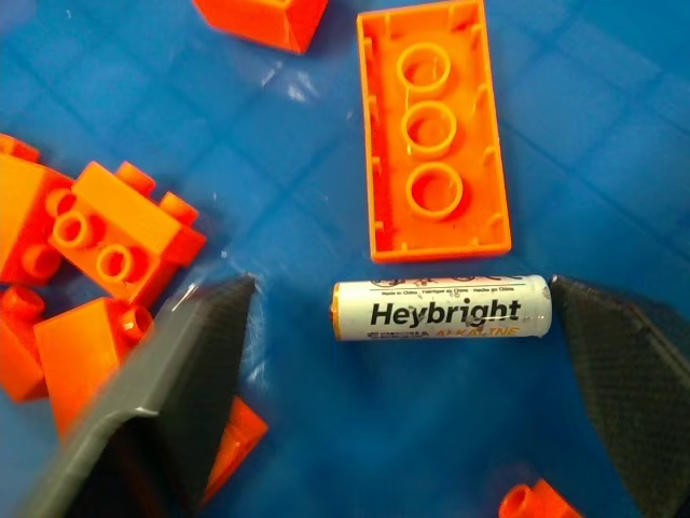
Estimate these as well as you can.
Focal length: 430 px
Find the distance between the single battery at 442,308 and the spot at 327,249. about 3.4 cm
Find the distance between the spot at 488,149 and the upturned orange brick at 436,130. about 1.4 cm
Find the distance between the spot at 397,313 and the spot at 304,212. about 3.9 cm
